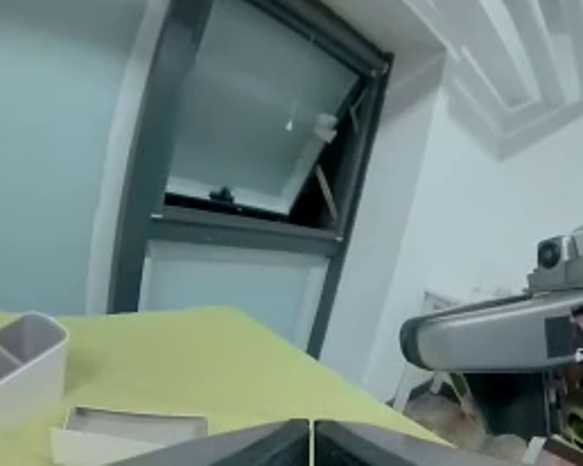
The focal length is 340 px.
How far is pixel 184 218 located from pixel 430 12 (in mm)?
1126

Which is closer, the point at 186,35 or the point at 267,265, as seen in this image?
the point at 186,35

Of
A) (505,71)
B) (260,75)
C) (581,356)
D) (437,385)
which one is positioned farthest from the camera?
(437,385)

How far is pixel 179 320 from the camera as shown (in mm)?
696

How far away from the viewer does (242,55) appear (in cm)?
115.9

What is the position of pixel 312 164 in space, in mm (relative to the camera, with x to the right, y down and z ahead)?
(100, -326, 1590)

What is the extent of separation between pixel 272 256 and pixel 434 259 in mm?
792

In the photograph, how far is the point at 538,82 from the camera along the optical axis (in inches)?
60.09

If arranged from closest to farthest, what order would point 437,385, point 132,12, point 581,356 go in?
point 581,356, point 132,12, point 437,385

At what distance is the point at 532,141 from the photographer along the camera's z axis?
1.768m

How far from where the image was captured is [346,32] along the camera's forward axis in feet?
3.947

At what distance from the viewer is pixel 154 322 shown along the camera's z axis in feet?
2.146

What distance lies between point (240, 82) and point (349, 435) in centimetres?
129.5

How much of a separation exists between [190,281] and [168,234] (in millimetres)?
230

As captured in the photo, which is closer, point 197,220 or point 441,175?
point 197,220

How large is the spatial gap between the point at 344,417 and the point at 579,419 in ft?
1.249

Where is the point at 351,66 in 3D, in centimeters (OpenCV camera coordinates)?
(24.8, -70.8, 136.3)

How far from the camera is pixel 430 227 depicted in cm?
142.2

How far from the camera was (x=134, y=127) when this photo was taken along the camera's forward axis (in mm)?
896

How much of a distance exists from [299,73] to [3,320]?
4.165ft

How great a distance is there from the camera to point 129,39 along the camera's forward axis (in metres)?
0.845

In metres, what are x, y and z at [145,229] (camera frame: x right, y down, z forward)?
(-0.400, -0.012, 0.903)

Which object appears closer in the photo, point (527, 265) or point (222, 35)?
point (222, 35)
